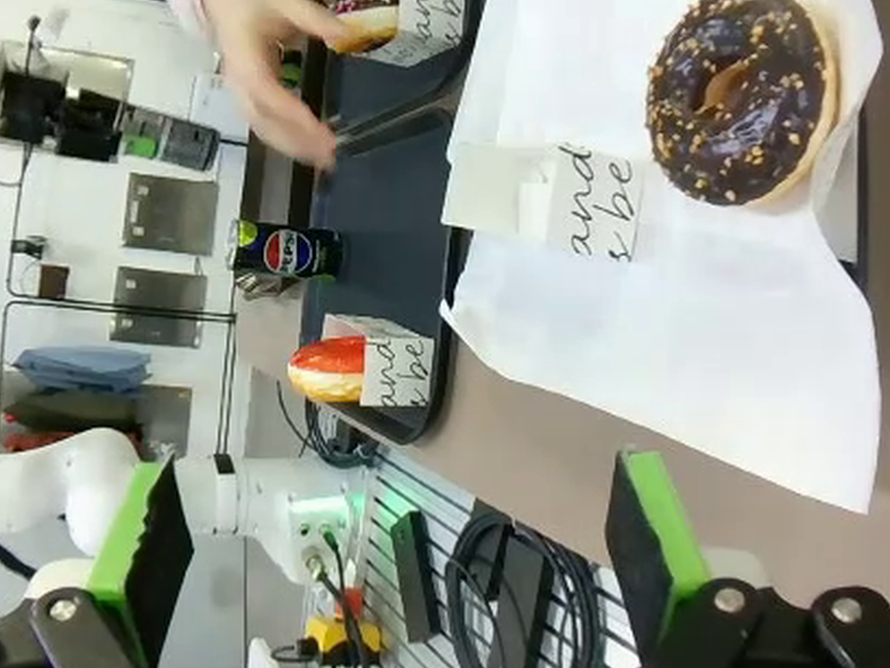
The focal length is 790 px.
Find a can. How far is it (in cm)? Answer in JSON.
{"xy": [280, 249], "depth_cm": 77.5}
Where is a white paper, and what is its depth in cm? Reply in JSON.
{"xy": [727, 341], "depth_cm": 31.3}
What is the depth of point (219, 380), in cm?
292.8
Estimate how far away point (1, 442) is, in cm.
260.9
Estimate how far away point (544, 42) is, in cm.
45.5
